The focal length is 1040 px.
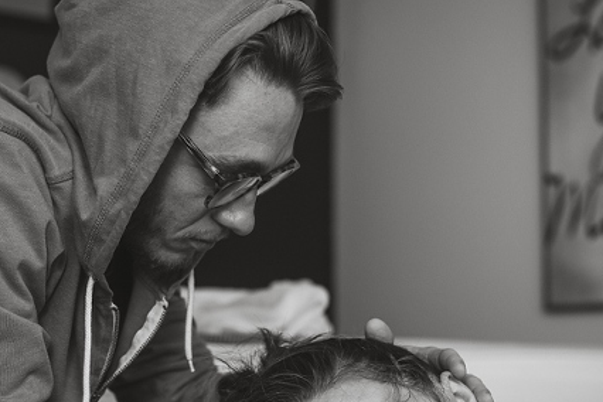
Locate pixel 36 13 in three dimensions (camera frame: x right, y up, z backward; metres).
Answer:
(-1.00, 0.71, -3.88)

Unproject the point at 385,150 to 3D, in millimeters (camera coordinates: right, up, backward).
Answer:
(375, 224, -4714)

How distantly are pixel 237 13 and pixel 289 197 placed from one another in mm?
3328

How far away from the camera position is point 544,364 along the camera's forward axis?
2146 mm

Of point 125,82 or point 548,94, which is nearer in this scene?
point 125,82

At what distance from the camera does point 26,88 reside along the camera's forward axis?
1.48m

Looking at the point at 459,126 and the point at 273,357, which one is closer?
the point at 273,357

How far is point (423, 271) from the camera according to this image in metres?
4.50

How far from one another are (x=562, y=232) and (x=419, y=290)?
766mm

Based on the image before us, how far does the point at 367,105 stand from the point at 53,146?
3.60m

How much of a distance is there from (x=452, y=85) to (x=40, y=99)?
10.6ft

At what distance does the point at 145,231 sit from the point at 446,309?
123 inches

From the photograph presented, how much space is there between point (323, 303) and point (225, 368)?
65cm

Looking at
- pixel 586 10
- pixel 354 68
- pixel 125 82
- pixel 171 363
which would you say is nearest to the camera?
pixel 125 82

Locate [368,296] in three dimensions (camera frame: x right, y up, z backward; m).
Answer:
(0.30, -0.43, -4.74)

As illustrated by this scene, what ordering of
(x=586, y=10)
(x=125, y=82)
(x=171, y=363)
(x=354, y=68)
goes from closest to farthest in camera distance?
(x=125, y=82) < (x=171, y=363) < (x=586, y=10) < (x=354, y=68)

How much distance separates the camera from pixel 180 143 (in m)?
1.37

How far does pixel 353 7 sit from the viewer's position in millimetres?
4946

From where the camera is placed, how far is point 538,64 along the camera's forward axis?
4.12 metres

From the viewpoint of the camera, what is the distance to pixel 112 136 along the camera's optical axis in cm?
130

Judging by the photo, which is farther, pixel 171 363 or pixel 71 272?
pixel 171 363

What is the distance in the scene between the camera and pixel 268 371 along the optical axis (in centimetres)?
127

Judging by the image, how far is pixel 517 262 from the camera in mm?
4150
